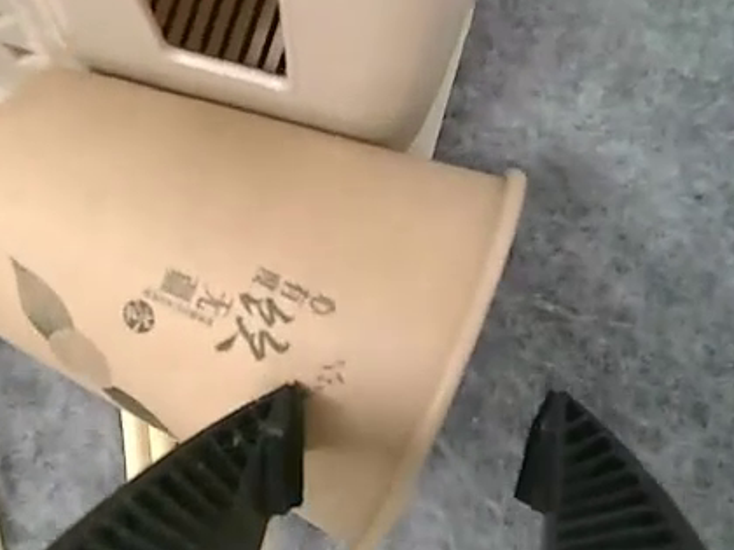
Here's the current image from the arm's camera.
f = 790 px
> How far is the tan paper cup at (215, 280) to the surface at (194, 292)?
0.004 meters
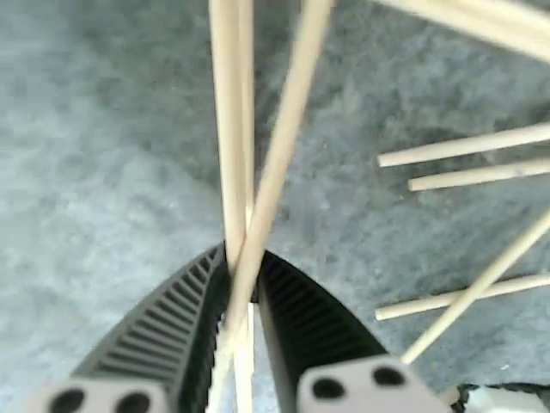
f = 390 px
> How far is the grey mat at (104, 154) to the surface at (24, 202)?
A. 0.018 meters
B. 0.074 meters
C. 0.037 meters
C
